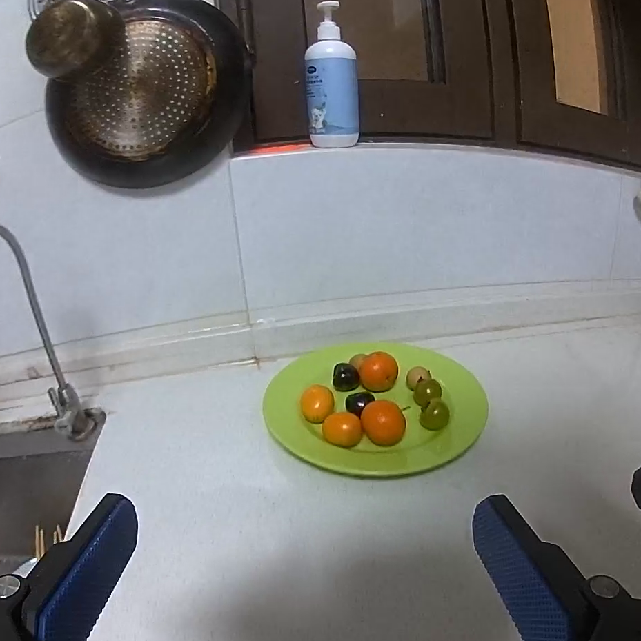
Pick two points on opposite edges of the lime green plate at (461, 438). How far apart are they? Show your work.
Actual size ≈ 21.6 cm
Edges: (261, 410), (488, 410)
Apparent size = 488 − 261 = 227 px
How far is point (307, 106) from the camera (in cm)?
42.1
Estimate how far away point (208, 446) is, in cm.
39.3
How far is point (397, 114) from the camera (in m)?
0.466
